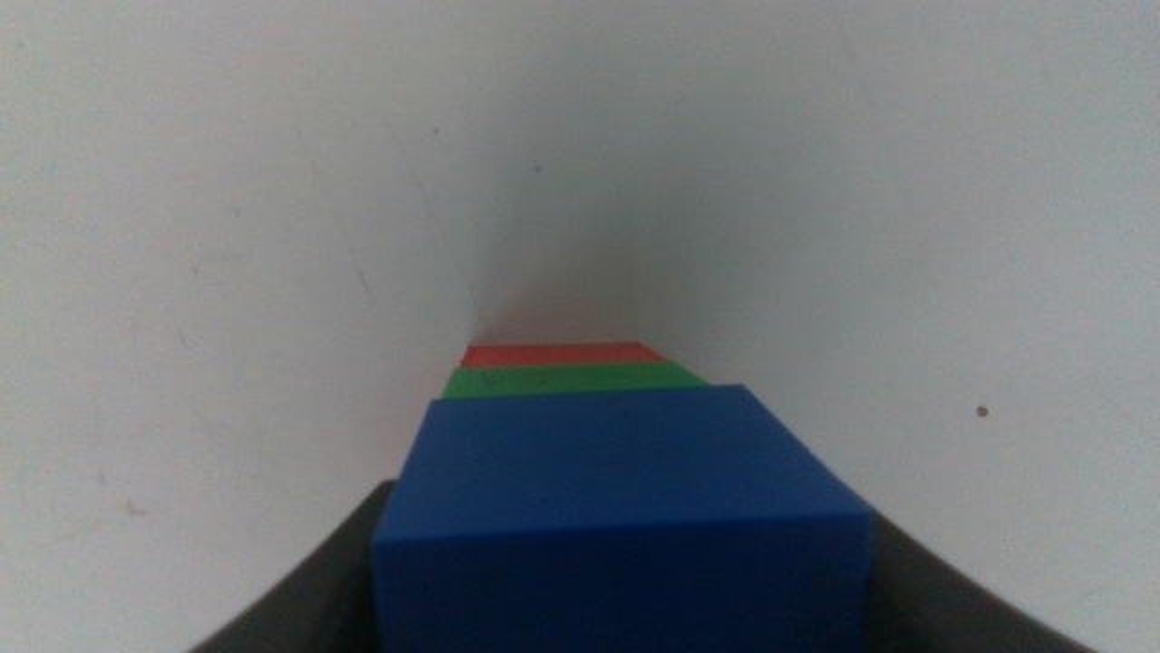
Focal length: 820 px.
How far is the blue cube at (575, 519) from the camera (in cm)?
9.6
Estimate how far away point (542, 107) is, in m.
0.227
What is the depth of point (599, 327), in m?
0.232
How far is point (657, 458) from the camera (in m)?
0.115
